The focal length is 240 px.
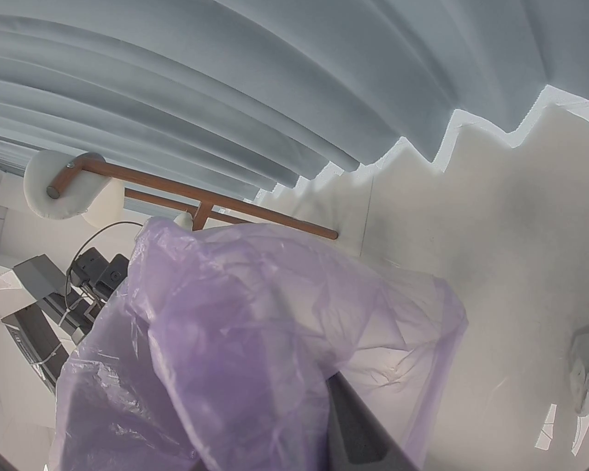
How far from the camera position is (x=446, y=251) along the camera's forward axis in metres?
0.43

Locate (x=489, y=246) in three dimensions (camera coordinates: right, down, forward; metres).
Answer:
(0.358, 0.016, 0.359)

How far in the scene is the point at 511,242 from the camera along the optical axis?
0.33 metres

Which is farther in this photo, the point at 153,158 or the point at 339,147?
the point at 153,158

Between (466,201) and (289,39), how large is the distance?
16.90 inches

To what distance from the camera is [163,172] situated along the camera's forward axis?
106.0 centimetres

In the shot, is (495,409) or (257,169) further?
(257,169)

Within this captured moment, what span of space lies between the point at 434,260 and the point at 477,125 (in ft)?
1.03

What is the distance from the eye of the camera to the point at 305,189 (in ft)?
3.08

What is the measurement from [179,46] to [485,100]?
0.56 m

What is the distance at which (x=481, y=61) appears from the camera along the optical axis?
9.53 inches

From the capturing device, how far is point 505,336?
0.29 meters

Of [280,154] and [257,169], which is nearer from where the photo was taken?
[280,154]

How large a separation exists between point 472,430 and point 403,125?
1.881 ft

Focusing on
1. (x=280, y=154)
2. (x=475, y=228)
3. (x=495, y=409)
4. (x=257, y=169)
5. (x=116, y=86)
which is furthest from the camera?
(x=257, y=169)

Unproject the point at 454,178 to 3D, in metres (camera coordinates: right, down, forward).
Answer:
(0.341, -0.127, 0.445)

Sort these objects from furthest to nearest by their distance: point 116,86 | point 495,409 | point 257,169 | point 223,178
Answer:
point 223,178
point 257,169
point 116,86
point 495,409

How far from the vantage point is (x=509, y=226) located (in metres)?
0.34

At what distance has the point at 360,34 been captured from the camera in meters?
0.31

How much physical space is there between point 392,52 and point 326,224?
0.52 m

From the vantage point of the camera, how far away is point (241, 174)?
3.300 feet

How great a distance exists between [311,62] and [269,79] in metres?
0.09

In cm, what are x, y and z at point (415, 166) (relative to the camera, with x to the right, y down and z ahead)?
(29.6, -17.3, 53.5)
